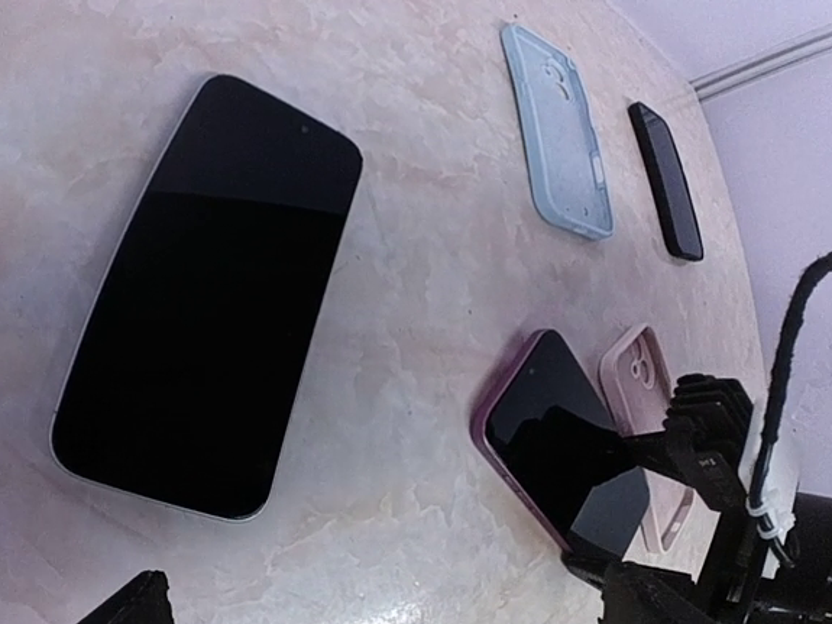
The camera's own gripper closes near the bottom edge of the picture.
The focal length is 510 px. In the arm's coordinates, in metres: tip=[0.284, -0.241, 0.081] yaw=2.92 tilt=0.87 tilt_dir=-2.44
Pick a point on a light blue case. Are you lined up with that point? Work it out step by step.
Light blue case: at (560, 141)
Where the gripper would land if it went straight down: (250, 546)
Offset right in the image ≈ 0.192 m
Offset up in the image ≈ 0.221 m
Image right, in the arm's axes = (cos(yaw), sin(yaw)) = (cos(2.92), sin(2.92)) = (-0.976, 0.220)
Image up, in the arm's axes = (-sin(yaw), cos(yaw)) = (-0.220, -0.976)
Move = offset right × image right + offset up × image up = 0.192 × (-0.976, 0.220) + 0.221 × (-0.220, -0.976) = (-0.236, -0.173) m
Goal = tip + move = (0.284, -0.241) + (-0.236, -0.173) = (0.048, -0.414) m
Length of the move = √((-0.236)² + (-0.173)²) = 0.293 m
Lined up (within 0.02 m)? 0.293 ≥ 0.02, so no
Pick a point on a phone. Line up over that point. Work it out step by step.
Phone: at (174, 409)
Where the gripper would land if it went straight down: (250, 546)
Offset right in the image ≈ -0.027 m
Offset up in the image ≈ 0.043 m
Image right, in the arm's axes = (cos(yaw), sin(yaw)) = (cos(2.92), sin(2.92)) = (-0.976, 0.220)
Image up, in the arm's axes = (-sin(yaw), cos(yaw)) = (-0.220, -0.976)
Move = offset right × image right + offset up × image up = -0.027 × (-0.976, 0.220) + 0.043 × (-0.220, -0.976) = (0.017, -0.048) m
Goal = tip + move = (0.284, -0.241) + (0.017, -0.048) = (0.301, -0.289) m
Length of the move = √(0.017² + (-0.048)²) = 0.051 m
Lined up to begin with (within 0.02 m)? 0.051 ≥ 0.02, so no
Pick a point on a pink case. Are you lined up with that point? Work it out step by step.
Pink case: at (634, 377)
Where the gripper would land if it went straight down: (250, 546)
Offset right in the image ≈ 0.253 m
Offset up in the image ≈ 0.071 m
Image right, in the arm's axes = (cos(yaw), sin(yaw)) = (cos(2.92), sin(2.92)) = (-0.976, 0.220)
Image up, in the arm's axes = (-sin(yaw), cos(yaw)) = (-0.220, -0.976)
Move = offset right × image right + offset up × image up = 0.253 × (-0.976, 0.220) + 0.071 × (-0.220, -0.976) = (-0.263, -0.014) m
Goal = tip + move = (0.284, -0.241) + (-0.263, -0.014) = (0.021, -0.255) m
Length of the move = √((-0.263)² + (-0.014)²) = 0.263 m
Lined up (within 0.02 m)? 0.263 ≥ 0.02, so no
